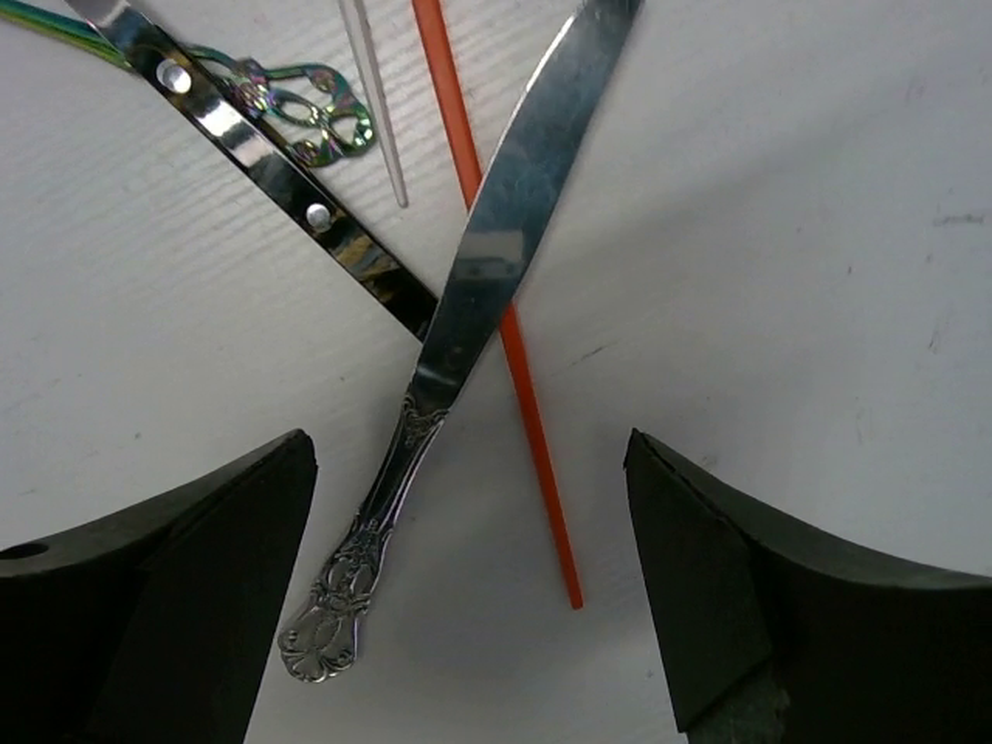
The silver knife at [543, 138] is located 8.3 cm from the end effector's fingertips.
